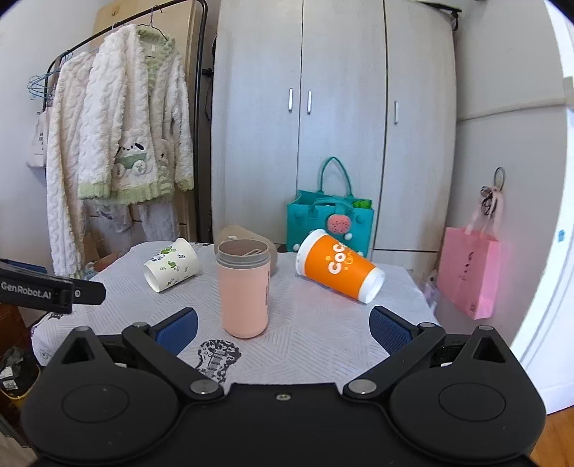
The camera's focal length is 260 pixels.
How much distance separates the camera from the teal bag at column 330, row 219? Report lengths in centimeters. I'd estimate 87.1 centimeters.
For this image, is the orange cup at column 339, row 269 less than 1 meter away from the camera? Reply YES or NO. YES
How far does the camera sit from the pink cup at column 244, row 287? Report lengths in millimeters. 290 millimeters or so.
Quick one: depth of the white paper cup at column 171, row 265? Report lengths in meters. 0.401 meters from the camera.
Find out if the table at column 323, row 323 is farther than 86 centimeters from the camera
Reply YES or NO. NO
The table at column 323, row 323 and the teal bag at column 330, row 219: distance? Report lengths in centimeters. Approximately 55.9 centimeters.
